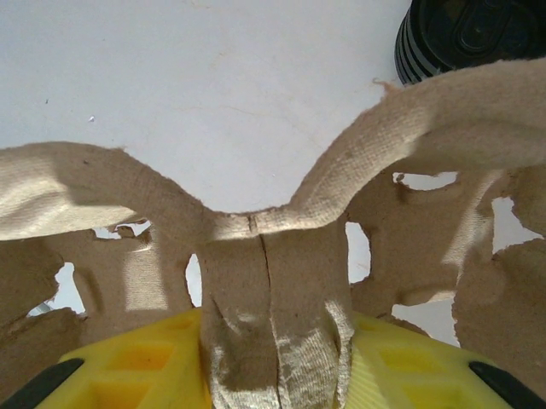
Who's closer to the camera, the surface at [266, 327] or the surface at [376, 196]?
The surface at [266, 327] is nearer the lens.

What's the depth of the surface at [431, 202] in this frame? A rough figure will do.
Depth: 0.09 m.

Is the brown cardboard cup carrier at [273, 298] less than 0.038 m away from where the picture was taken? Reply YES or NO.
NO

